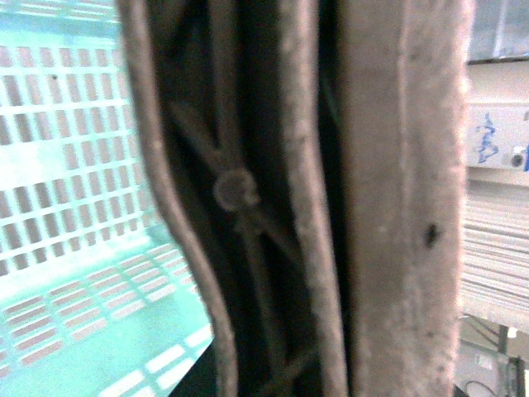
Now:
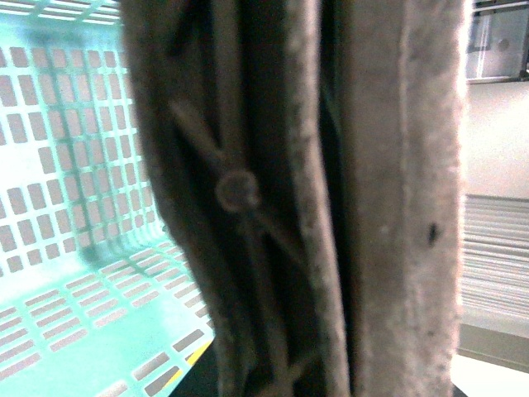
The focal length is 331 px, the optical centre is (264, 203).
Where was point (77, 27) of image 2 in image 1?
out of view
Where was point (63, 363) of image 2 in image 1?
out of view
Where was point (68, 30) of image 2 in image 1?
out of view
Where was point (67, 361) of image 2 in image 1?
out of view
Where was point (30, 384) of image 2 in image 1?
out of view
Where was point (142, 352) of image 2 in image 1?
out of view
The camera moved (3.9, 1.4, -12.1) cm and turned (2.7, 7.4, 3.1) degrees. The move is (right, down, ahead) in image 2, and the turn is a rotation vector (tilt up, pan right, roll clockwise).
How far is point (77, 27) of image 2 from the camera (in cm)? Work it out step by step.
In image 1: out of view, so can't triangulate
Estimated depth ≈ 23.9 cm
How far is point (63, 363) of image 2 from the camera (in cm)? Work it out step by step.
In image 1: out of view, so can't triangulate
Estimated depth ≈ 20.6 cm
